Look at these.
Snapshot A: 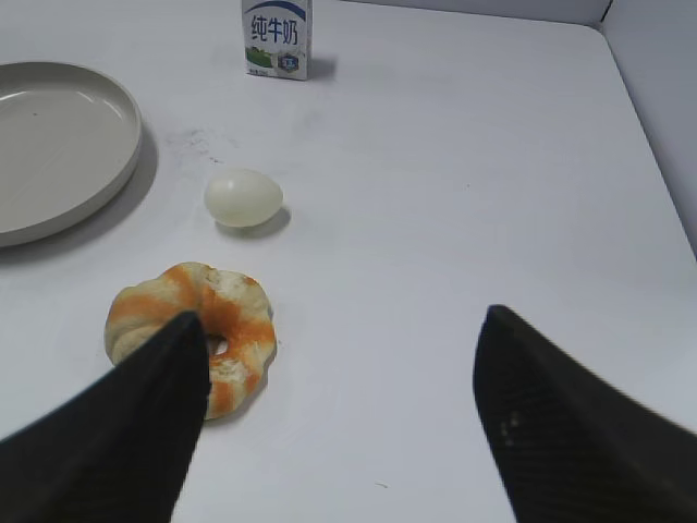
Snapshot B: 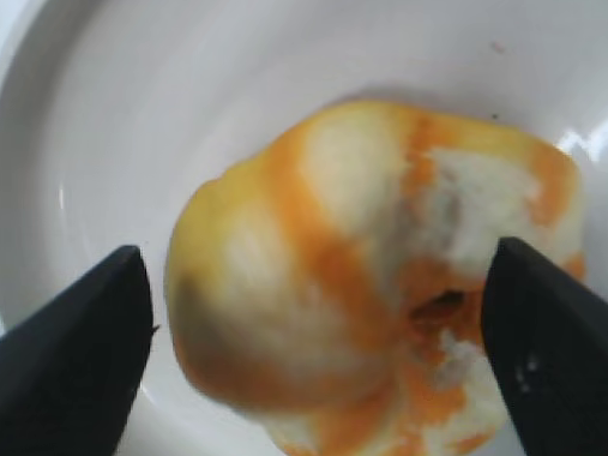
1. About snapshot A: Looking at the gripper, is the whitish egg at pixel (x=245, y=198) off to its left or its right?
left
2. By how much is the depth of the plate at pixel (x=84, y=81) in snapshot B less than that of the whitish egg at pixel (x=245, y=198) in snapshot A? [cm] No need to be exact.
24 centimetres
